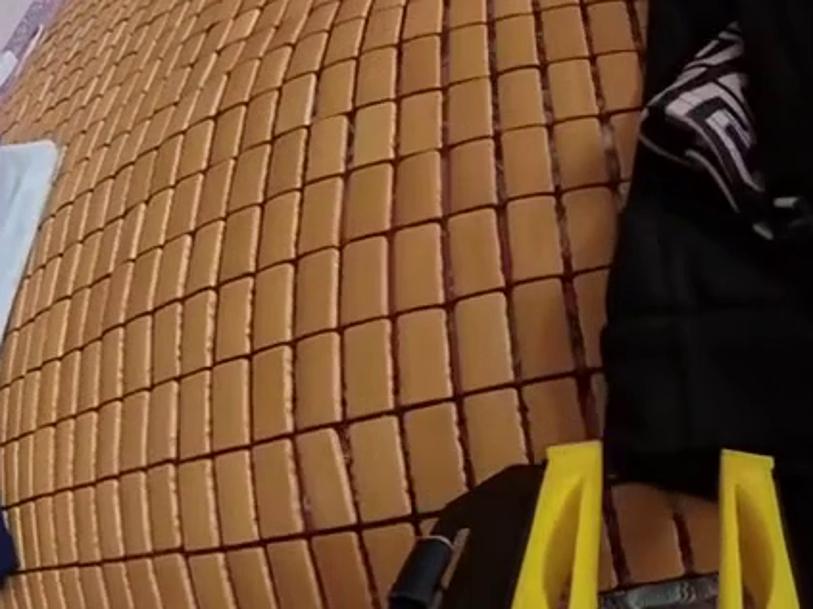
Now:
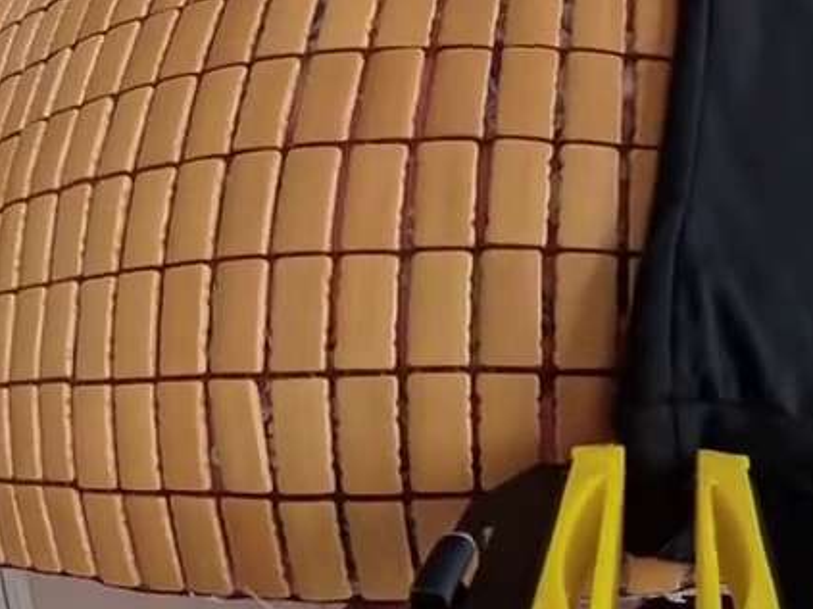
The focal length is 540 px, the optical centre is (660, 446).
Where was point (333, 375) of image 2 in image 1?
[401, 412]
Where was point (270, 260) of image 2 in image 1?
[339, 331]
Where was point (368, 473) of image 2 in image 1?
[438, 491]
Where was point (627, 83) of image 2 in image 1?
[606, 136]
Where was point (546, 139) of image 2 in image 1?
[549, 193]
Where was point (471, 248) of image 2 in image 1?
[503, 288]
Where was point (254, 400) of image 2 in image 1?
[336, 447]
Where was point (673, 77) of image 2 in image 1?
[643, 123]
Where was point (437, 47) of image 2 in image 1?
[448, 146]
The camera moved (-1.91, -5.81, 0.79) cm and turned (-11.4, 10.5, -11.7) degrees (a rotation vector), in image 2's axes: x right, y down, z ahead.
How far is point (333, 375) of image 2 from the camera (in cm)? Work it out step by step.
Same point in image 1: (401, 412)
Lens distortion: too large to triangulate
Estimated depth ≈ 19.1 cm
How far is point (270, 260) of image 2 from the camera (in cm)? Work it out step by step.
Same point in image 1: (339, 331)
Lens distortion: too large to triangulate
Estimated depth ≈ 18.0 cm
